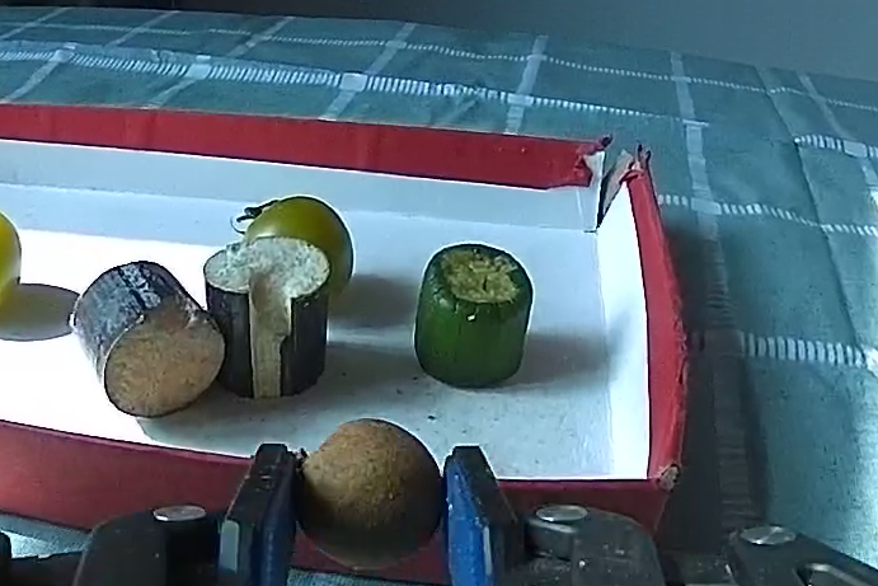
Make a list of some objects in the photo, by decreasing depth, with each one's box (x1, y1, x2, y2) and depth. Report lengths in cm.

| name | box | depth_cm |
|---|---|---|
| green tomato | [238, 196, 353, 299] | 29.1 |
| green cucumber piece | [414, 244, 534, 388] | 25.6 |
| eggplant piece | [203, 235, 332, 399] | 25.1 |
| eggplant piece | [70, 261, 225, 418] | 23.7 |

